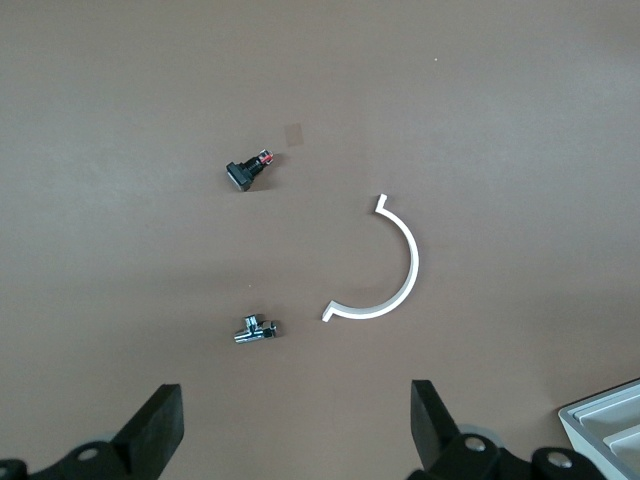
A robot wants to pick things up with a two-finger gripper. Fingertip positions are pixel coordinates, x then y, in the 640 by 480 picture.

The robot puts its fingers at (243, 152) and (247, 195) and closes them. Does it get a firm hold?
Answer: Yes

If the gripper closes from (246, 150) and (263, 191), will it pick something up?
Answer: Yes

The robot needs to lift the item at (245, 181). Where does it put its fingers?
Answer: [[247, 153], [263, 187]]

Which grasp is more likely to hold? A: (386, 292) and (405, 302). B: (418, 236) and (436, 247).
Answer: A

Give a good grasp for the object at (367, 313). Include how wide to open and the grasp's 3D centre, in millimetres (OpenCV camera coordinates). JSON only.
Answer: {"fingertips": [[396, 279], [416, 289]], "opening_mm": 31, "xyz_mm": [117, 56, 541]}

